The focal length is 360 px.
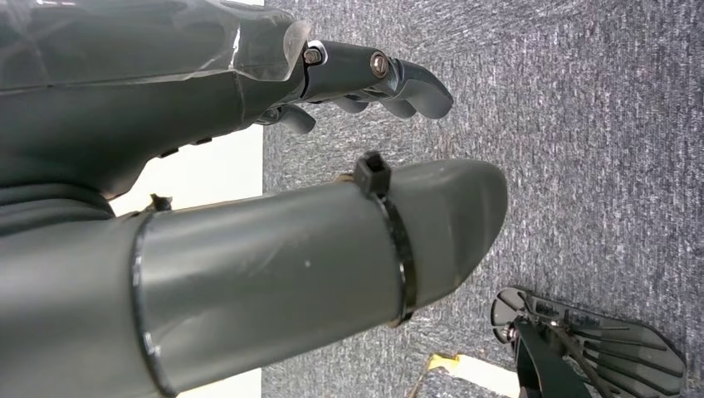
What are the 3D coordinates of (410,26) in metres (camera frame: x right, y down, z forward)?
(0.131, -0.407, 0.824)

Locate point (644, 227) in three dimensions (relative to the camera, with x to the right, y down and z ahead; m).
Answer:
(0.422, 0.037, 0.513)

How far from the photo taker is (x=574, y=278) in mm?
580

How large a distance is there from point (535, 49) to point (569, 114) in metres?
0.137

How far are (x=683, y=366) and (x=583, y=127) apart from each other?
1.191 feet

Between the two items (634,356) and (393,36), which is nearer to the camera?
(634,356)

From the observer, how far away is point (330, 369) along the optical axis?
1.039 metres

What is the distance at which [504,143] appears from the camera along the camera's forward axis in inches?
26.18

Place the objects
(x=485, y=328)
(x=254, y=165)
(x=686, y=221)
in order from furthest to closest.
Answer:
(x=254, y=165) > (x=485, y=328) > (x=686, y=221)

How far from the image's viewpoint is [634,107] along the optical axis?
1.715 feet

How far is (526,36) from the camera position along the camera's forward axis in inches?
25.05

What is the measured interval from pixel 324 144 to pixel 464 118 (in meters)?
0.455

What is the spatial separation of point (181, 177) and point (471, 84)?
36.06 inches

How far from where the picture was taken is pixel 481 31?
69.9 cm

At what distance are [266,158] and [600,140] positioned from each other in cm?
102.2

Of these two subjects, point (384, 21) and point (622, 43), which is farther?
point (384, 21)

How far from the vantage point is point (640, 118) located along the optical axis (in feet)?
1.697

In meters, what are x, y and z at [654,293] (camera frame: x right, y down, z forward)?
(0.429, 0.130, 0.505)

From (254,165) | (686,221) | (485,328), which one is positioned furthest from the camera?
(254,165)

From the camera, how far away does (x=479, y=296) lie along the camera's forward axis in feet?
2.305

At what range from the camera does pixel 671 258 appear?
1.615 feet

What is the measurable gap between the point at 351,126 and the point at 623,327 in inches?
28.22

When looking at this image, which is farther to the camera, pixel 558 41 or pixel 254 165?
pixel 254 165
